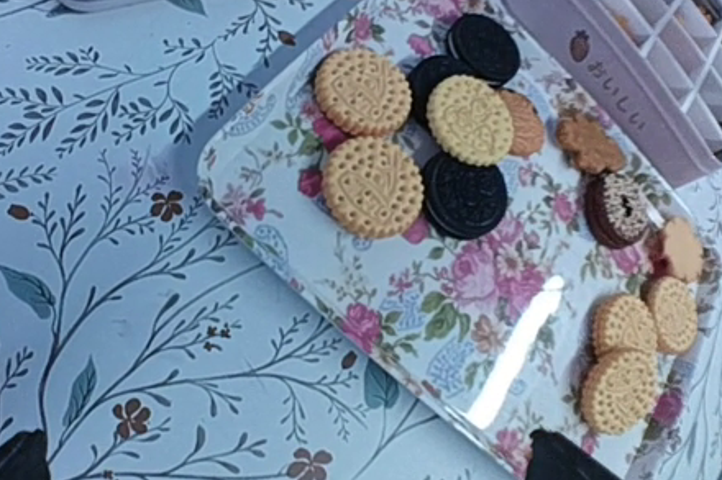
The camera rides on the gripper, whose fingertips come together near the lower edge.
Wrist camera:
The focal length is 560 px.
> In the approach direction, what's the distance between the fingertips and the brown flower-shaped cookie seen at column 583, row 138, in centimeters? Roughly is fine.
Around 22 centimeters to go.
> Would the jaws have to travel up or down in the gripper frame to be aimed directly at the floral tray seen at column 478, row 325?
Move the gripper down.
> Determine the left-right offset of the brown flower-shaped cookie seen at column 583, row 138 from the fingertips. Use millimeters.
It's 173 millimeters to the right.
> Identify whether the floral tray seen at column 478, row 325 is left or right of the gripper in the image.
I'd say right.
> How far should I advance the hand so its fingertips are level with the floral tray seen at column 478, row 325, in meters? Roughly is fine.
Estimated 0.14 meters.
